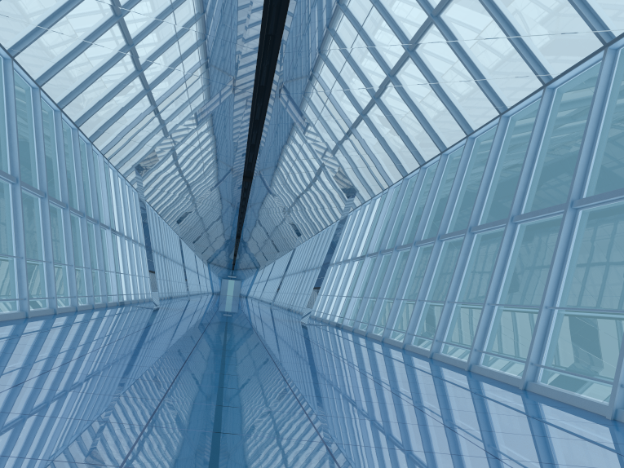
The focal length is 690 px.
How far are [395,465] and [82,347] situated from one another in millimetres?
5192

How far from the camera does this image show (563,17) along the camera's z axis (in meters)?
8.04

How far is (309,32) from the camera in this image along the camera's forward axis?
299 inches

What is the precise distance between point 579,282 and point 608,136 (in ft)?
30.4

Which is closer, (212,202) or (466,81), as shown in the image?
(466,81)

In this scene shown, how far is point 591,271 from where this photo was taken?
32980 millimetres

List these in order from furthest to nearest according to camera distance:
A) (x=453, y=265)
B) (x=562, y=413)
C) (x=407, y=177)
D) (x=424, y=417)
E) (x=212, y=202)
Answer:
(x=453, y=265) → (x=212, y=202) → (x=407, y=177) → (x=562, y=413) → (x=424, y=417)

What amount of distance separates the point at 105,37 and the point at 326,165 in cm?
866

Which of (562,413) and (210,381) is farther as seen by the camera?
(562,413)

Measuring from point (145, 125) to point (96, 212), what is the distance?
231 inches

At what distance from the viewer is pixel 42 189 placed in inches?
563

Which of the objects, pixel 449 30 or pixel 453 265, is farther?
pixel 453 265

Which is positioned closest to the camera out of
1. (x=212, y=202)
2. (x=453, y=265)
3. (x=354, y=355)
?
(x=354, y=355)

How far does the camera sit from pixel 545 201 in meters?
32.8

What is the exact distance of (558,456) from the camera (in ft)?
15.7

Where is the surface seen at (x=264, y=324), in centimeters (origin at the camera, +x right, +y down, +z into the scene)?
(-125, 225, 1927)

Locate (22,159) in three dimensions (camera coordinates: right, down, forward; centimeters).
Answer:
(-1203, -301, 2858)

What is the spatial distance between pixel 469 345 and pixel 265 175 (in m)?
13.4

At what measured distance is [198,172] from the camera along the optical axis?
65.0ft

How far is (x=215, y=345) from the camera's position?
10655 millimetres

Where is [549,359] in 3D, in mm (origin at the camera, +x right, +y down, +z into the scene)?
(9542, 4758, 30536)

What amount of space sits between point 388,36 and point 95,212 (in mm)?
14257

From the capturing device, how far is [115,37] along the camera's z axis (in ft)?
30.6
